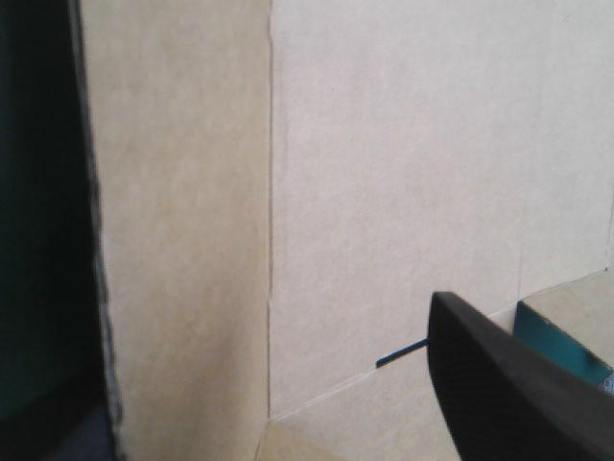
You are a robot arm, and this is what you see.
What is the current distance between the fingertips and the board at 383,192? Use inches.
roughly 4in
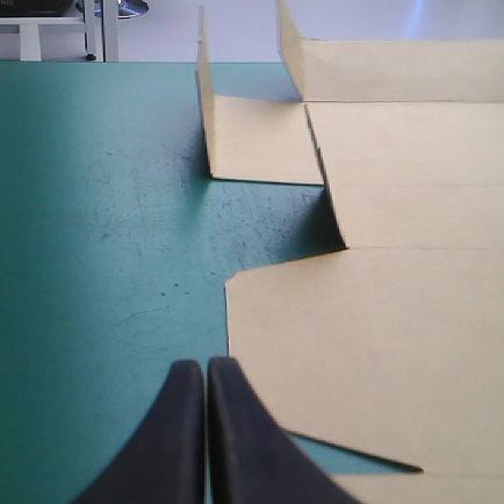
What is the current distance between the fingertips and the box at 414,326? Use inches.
roughly 12in
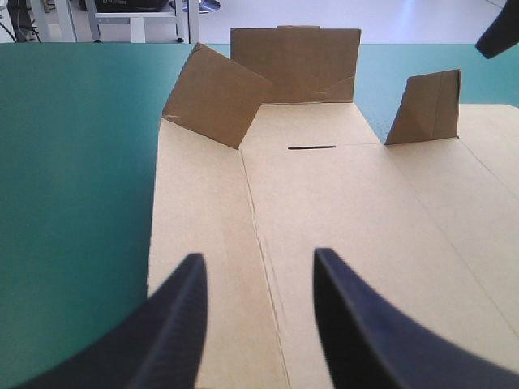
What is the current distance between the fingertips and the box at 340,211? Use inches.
roughly 12in
